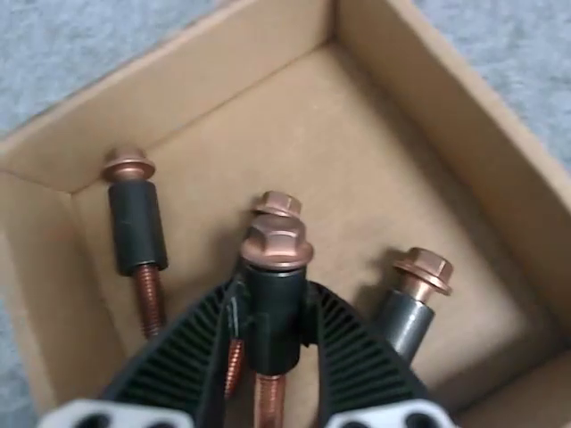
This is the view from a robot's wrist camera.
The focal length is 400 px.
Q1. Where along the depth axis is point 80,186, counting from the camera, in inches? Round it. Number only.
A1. 7

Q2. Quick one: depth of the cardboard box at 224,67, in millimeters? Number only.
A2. 161

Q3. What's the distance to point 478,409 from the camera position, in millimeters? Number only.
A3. 126

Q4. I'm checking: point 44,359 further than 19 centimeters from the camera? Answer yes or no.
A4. No.

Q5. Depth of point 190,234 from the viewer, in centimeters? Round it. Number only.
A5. 16

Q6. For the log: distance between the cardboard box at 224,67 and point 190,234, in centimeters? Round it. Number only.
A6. 7

